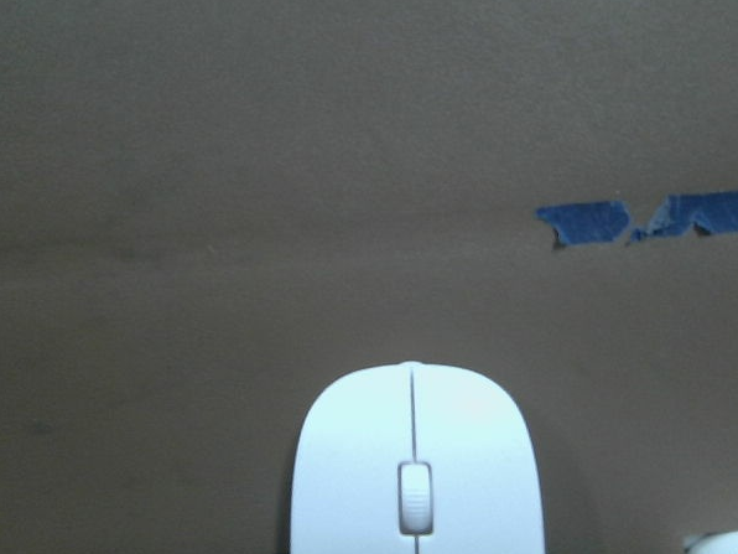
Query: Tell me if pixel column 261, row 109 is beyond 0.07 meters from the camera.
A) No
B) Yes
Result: B
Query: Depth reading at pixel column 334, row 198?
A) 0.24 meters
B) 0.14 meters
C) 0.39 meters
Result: B
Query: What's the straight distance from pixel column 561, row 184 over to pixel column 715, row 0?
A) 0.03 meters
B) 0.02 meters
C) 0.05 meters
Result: C
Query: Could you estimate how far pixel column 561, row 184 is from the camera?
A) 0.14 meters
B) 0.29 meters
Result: A
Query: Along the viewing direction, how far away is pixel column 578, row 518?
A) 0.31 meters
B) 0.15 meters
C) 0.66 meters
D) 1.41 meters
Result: B
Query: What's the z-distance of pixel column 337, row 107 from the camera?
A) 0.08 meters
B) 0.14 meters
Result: B
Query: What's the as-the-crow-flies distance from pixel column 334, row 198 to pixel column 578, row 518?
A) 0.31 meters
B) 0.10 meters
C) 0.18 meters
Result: B
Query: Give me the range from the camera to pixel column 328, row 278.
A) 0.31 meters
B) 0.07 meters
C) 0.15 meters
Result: C
